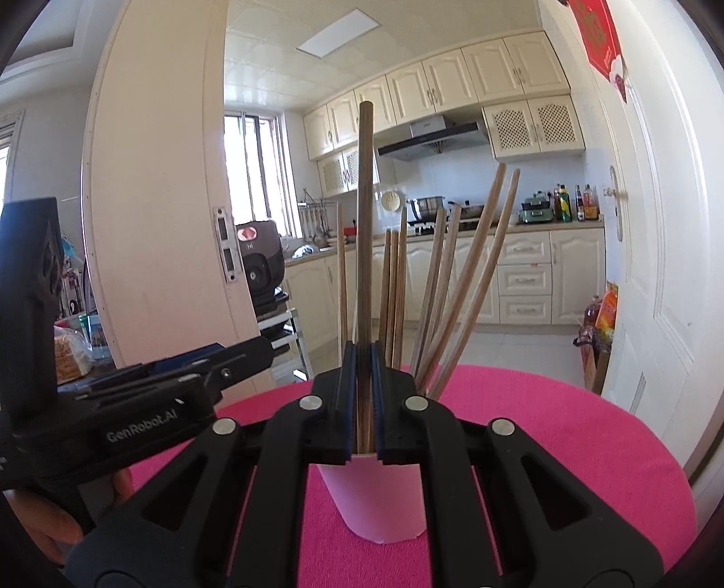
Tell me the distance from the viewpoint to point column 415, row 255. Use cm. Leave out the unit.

224

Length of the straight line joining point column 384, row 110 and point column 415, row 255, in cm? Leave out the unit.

135

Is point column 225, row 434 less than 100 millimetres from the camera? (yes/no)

Yes

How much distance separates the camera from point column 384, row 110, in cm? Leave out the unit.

219

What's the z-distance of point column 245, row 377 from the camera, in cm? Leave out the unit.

13

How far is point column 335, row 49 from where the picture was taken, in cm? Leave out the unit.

162

